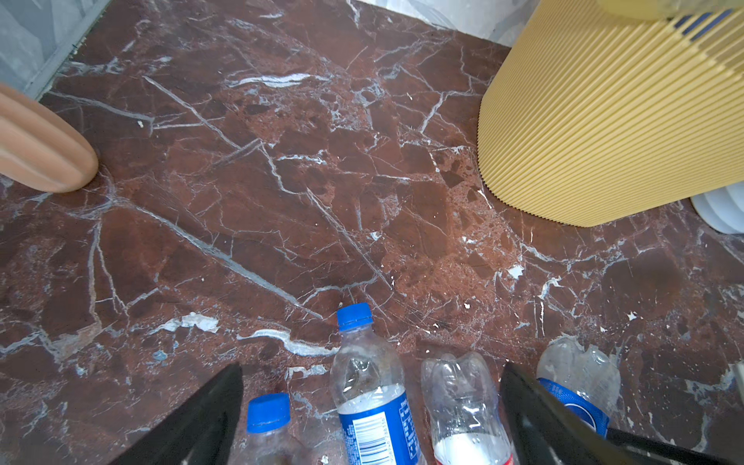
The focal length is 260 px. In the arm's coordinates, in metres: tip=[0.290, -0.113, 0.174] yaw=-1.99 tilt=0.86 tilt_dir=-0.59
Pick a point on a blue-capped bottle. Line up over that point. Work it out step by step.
Blue-capped bottle: pixel (368, 386)
Spot straight below the gripper: (337, 360)
Gap right in the image: about 0.023 m
Gap up in the image: about -0.016 m
Image right, in the arm's axes = (cos(yaw), sin(yaw)) = (cos(-1.99), sin(-1.99)) = (-0.407, -0.913)
Image up, in the arm's axes = (-sin(yaw), cos(yaw)) = (0.913, -0.407)
Move = gap right * image right + gap up * image up = 0.023 * (-0.407, -0.913) + (-0.016) * (0.913, -0.407) = (-0.024, -0.014) m
Goal = tip + move = (0.290, -0.113) + (-0.024, -0.014) = (0.266, -0.127) m
Length of the move = sqrt((-0.024)^2 + (-0.014)^2) = 0.028 m
Lined up before moving (within 0.02 m)? 0.028 >= 0.02, so no
